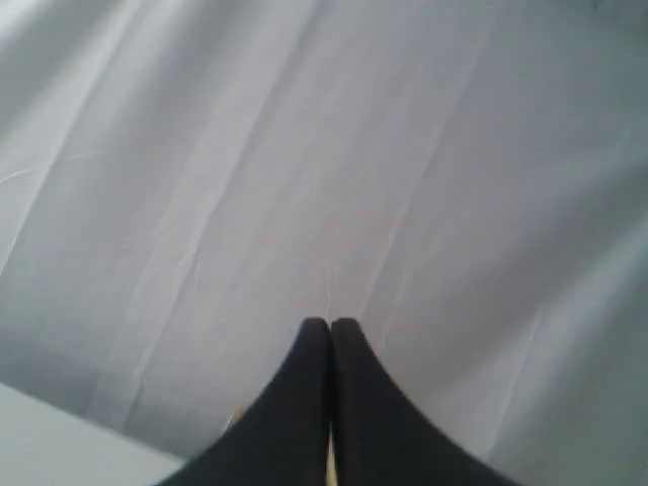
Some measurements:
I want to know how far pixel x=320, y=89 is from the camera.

approx. 80.0 centimetres

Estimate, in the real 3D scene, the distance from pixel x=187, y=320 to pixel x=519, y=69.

approx. 65.6 centimetres

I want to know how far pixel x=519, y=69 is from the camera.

approx. 80.2 centimetres

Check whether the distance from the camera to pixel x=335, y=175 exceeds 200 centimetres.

no

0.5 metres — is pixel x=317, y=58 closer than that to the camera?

no

